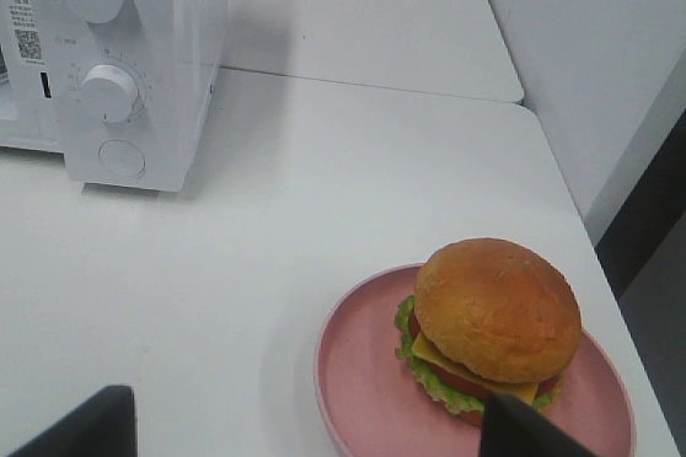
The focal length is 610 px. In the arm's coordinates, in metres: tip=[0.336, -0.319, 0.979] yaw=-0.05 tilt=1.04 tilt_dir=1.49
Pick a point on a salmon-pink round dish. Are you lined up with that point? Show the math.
Salmon-pink round dish: pixel (379, 430)
Going straight down, the gripper lands: below the image
Gap right in the image ~ 0.061 m
Gap up in the image ~ 0.110 m
Image right, in the arm's axes = (cos(yaw), sin(yaw)) = (cos(-0.05), sin(-0.05)) = (0.999, -0.050)
Image up, in the arm's axes = (-sin(yaw), cos(yaw)) = (0.050, 0.999)
Move = gap right * image right + gap up * image up = 0.061 * (0.999, -0.050) + 0.110 * (0.050, 0.999) = (0.066, 0.107) m
New position = tip + move = (0.336, -0.319) + (0.066, 0.107) = (0.402, -0.212) m
Length of the move = sqrt(0.066**2 + 0.107**2) = 0.126 m
Lined up (within 0.02 m)? 0.126 >= 0.02, so no
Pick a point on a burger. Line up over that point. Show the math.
Burger: pixel (496, 313)
Going straight down, the gripper lands: below the image
Gap right in the image ~ 0.117 m
Gap up in the image ~ 0.147 m
Image right, in the arm's axes = (cos(yaw), sin(yaw)) = (cos(-0.05), sin(-0.05)) = (0.999, -0.050)
Image up, in the arm's axes = (-sin(yaw), cos(yaw)) = (0.050, 0.999)
Move = gap right * image right + gap up * image up = 0.117 * (0.999, -0.050) + 0.147 * (0.050, 0.999) = (0.124, 0.141) m
New position = tip + move = (0.336, -0.319) + (0.124, 0.141) = (0.460, -0.178) m
Length of the move = sqrt(0.124**2 + 0.141**2) = 0.188 m
Lined up before moving (within 0.02 m)? 0.188 >= 0.02, so no
